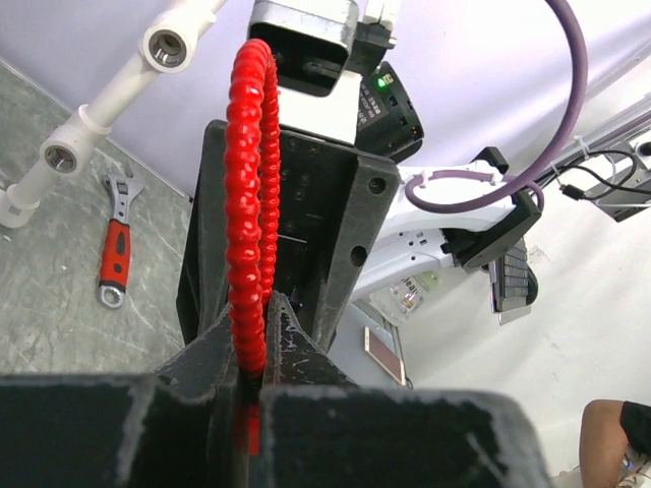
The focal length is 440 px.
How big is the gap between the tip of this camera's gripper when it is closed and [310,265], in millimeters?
77

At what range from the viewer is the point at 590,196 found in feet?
2.271

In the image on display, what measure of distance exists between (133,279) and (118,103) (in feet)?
0.876

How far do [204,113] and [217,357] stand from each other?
0.684 m

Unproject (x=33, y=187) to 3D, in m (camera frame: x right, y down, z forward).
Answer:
(-0.299, -0.058, 0.420)

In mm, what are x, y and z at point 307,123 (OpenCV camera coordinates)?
(-9, -55, 200)

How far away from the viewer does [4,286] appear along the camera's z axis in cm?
42.1

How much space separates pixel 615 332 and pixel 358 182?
1.687 metres

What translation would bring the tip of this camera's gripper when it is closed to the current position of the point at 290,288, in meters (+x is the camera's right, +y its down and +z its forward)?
(0.002, 0.005, 0.082)

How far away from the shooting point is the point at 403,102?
277 mm

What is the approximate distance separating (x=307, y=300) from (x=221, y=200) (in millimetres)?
63

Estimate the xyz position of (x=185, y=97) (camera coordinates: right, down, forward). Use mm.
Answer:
(-224, -235, 682)

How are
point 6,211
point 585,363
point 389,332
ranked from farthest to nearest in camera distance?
point 585,363 > point 389,332 > point 6,211

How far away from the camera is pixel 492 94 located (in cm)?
77.0

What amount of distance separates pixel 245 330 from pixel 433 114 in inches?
29.93

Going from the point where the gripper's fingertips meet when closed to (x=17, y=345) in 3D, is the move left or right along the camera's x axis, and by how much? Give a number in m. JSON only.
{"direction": "left", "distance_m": 0.283}

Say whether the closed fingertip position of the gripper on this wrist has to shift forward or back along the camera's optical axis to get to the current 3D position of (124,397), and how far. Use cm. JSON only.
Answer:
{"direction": "back", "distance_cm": 11.6}

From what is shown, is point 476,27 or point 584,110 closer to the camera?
point 476,27

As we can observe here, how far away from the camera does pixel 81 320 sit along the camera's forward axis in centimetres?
47.2

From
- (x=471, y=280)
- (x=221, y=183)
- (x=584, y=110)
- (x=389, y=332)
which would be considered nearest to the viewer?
(x=221, y=183)

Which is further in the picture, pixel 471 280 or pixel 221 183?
pixel 471 280

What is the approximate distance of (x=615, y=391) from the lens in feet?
5.945

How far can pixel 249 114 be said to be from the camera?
89 mm

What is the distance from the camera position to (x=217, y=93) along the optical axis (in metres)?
0.684

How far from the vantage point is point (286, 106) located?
0.198 meters

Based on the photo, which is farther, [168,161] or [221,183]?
[168,161]

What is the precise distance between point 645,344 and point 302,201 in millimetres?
1801
